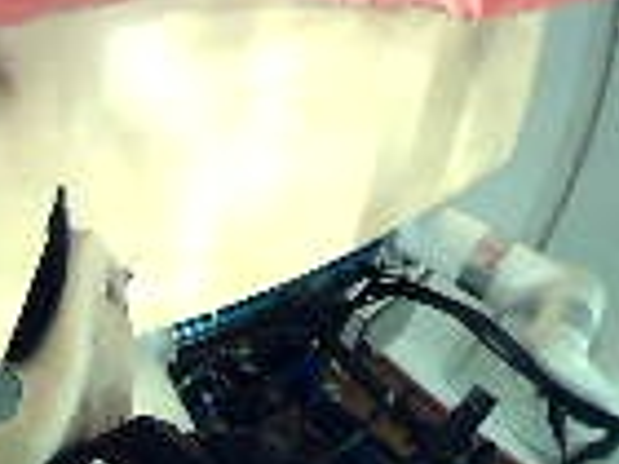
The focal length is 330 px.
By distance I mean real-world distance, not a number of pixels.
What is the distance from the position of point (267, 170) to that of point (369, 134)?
0.104 metres

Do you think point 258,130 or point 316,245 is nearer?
point 258,130

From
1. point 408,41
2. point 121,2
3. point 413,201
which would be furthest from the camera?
point 413,201

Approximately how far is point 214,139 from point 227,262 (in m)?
0.102

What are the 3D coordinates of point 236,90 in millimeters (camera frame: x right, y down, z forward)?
(-38, -74, 165)

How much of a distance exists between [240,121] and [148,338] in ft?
0.688

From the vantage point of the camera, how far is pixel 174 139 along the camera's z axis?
158mm

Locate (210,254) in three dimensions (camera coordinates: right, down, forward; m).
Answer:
(-0.066, 0.017, 0.228)

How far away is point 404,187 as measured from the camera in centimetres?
37.6

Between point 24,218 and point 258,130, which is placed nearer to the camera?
point 24,218

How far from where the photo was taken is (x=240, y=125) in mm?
181

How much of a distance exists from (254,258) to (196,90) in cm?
14.5

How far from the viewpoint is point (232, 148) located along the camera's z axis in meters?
0.187

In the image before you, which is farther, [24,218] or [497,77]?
[497,77]

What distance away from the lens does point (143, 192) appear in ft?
0.542

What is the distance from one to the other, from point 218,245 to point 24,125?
145mm

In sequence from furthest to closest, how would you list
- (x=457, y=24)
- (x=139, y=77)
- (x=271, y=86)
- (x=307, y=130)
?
(x=457, y=24) → (x=307, y=130) → (x=271, y=86) → (x=139, y=77)

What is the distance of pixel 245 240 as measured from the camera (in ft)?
0.801

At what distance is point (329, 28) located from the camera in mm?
183

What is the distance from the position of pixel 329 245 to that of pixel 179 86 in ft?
0.721

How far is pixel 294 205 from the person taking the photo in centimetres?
25.8

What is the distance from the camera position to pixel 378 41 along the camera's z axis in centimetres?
22.0

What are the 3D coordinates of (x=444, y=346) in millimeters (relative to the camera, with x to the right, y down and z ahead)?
(633, 570, 1607)
